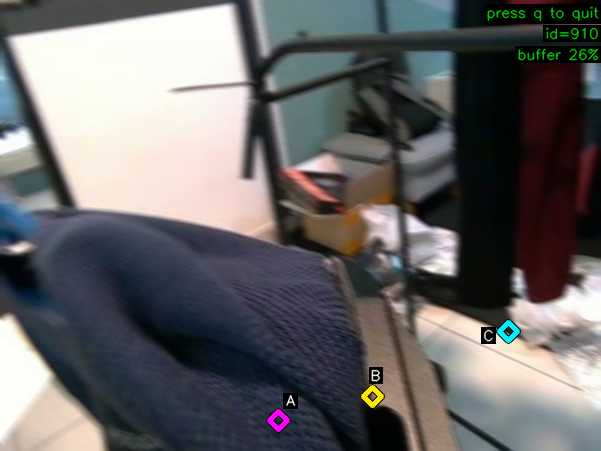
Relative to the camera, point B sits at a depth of 7 cm.
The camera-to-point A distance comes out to 7 cm.
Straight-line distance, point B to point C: 121 cm.
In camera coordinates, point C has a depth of 114 cm.
